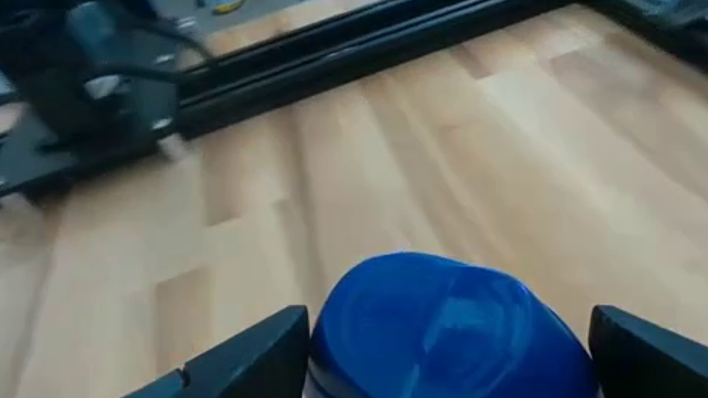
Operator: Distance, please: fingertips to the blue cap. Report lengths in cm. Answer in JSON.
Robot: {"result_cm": 2.0}
